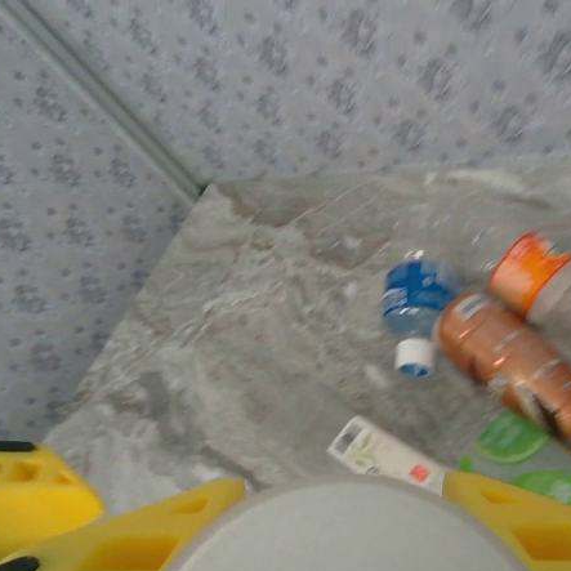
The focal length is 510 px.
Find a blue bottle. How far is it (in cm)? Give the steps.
Position in the image: (420, 286)
Edge pixels: (395, 366), (429, 260)
Apparent size = √((429 − 395)² + (366 − 260)²) = 111 px
Physical size ≈ 9.3 cm
Distance = focal length × physical size / apparent size = 510 × 9.3 / 111 = 42.7 cm
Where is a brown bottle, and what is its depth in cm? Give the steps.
Position in the image: (483, 338)
Edge pixels: (525, 415), (566, 363)
Apparent size = √((566 − 525)² + (415 − 363)²) = 66 px
Physical size ≈ 4.4 cm
Distance = focal length × physical size / apparent size = 510 × 4.4 / 66 = 34.0 cm
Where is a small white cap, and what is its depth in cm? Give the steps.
Position in the image: (415, 351)
Edge pixels: (396, 357), (433, 357)
Apparent size = 433 − 396 = 37 px
Physical size ≈ 3.0 cm
Distance = focal length × physical size / apparent size = 510 × 3.0 / 37 = 41.4 cm
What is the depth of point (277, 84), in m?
0.59
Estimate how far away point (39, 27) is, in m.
0.64
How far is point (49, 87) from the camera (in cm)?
67.3
